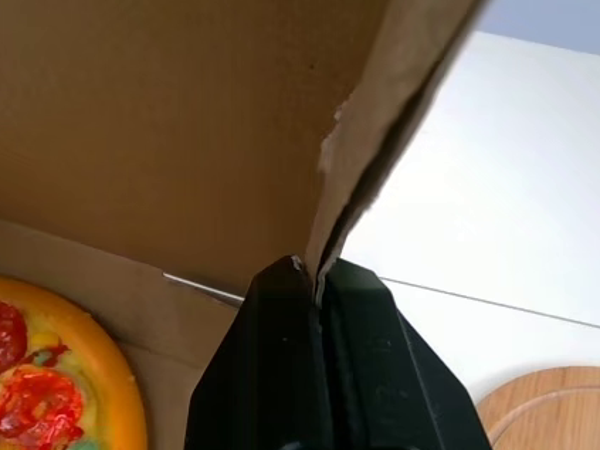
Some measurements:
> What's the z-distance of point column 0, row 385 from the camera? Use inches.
About 7.5 inches.
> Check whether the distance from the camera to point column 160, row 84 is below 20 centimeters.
Yes.
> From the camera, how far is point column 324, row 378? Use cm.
About 6.5 centimeters.
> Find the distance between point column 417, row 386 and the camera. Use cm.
About 6.5 centimeters.
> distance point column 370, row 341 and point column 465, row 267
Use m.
About 0.244 meters.
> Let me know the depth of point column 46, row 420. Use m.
About 0.184 meters.
